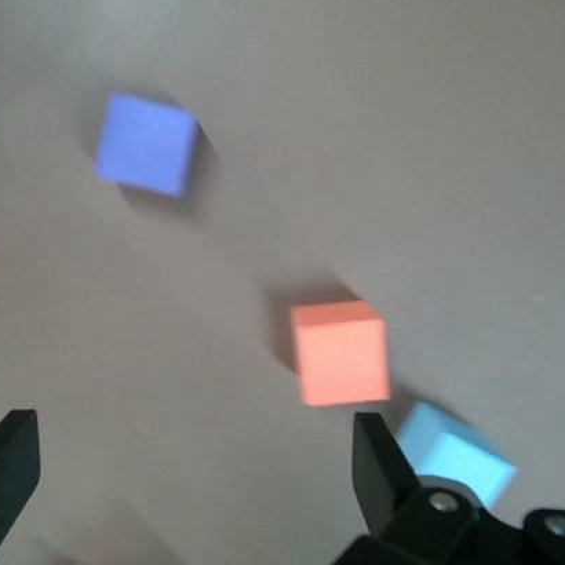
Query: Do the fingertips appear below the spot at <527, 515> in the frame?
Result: No
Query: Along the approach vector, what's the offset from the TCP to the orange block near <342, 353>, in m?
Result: 0.228 meters
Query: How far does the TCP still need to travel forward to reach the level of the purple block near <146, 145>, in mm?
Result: 227 millimeters
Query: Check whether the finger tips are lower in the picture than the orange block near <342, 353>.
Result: Yes
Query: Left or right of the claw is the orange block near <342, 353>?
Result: Right
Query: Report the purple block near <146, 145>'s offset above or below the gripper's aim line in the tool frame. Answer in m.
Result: Up by 0.110 meters
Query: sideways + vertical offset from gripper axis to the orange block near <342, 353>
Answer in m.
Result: Right by 0.094 meters and down by 0.042 meters
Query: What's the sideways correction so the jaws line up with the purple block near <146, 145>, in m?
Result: Left by 0.049 meters
